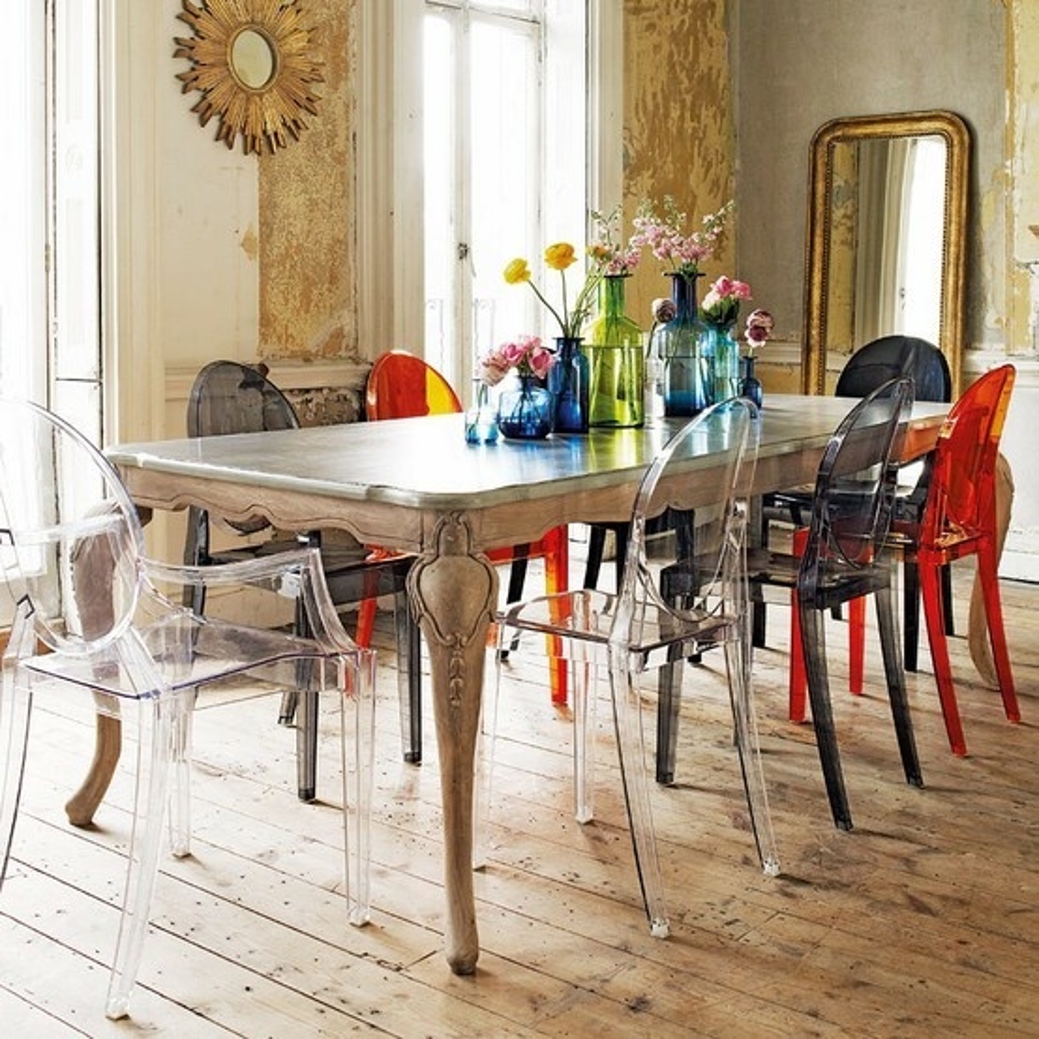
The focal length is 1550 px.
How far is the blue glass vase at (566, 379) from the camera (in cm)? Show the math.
Edge pixels: (567, 337), (569, 434)
Actual span ~ 22.3 cm
Apparent span = sqrt((569 - 567)**2 + (434 - 337)**2) = 97 px
Depth = focal length * actual span / apparent span = 1550 * 22.3 / 97 = 356.3 cm
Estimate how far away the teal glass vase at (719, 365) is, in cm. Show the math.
Edge pixels: (716, 325), (719, 402)
Actual span ~ 19.9 cm
Apparent span = sqrt((719 - 716)**2 + (402 - 325)**2) = 77 px
Depth = focal length * actual span / apparent span = 1550 * 19.9 / 77 = 400.6 cm
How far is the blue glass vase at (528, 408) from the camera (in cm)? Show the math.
Edge pixels: (524, 375), (524, 440)
Actual span ~ 14.2 cm
Apparent span = 440 - 375 = 65 px
Depth = focal length * actual span / apparent span = 1550 * 14.2 / 65 = 338.6 cm
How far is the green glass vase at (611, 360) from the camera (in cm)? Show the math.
Edge pixels: (611, 274), (619, 428)
Actual span ~ 36.6 cm
Apparent span = sqrt((619 - 611)**2 + (428 - 274)**2) = 154 px
Depth = focal length * actual span / apparent span = 1550 * 36.6 / 154 = 368.4 cm
